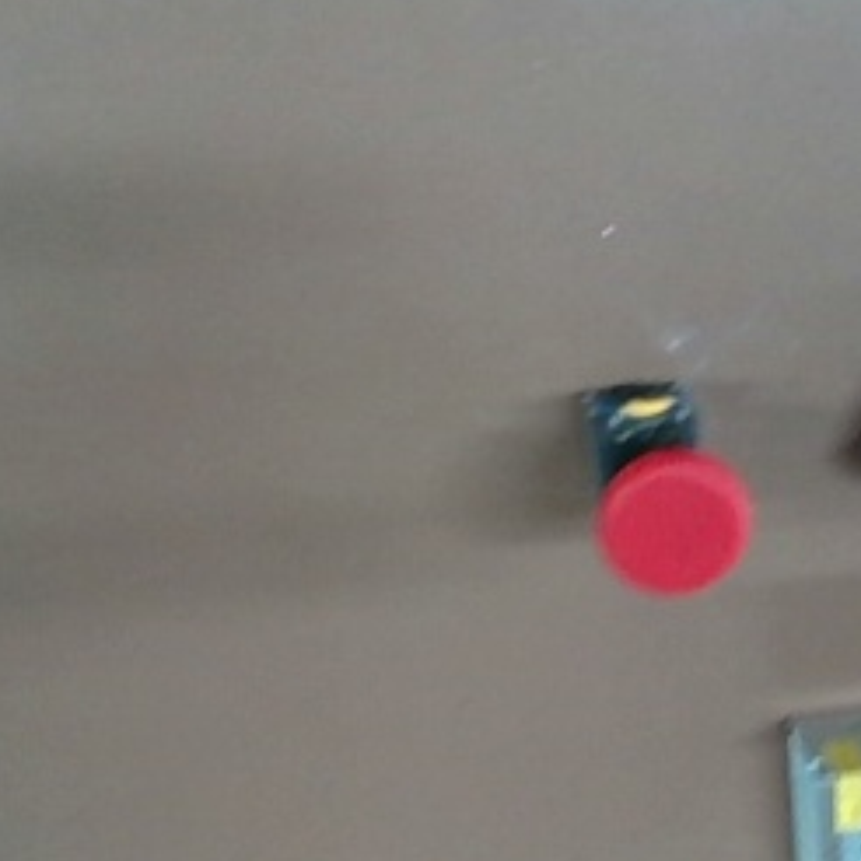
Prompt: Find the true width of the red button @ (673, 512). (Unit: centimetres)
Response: It measures about 3.8 cm.

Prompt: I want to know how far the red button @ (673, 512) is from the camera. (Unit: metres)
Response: I'd estimate 0.338 m.

